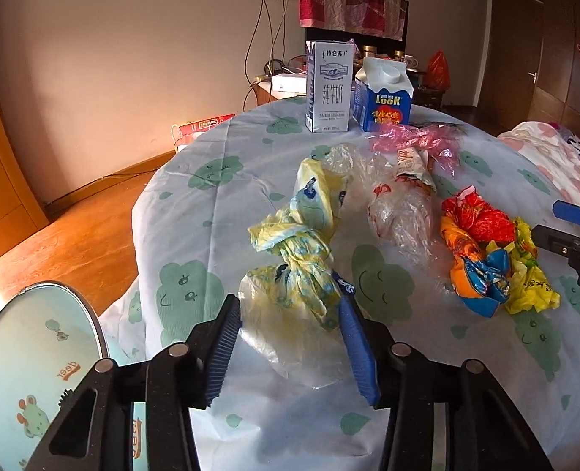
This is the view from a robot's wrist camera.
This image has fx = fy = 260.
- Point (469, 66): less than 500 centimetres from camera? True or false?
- True
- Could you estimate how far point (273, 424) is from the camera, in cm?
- Approx. 9.5 centimetres
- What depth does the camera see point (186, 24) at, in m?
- Approx. 1.026 metres
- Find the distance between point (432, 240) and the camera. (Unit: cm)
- Approx. 18.3 centimetres
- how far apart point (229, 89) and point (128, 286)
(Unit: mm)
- Approx. 1277 millimetres
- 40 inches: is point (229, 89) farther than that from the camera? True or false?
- True
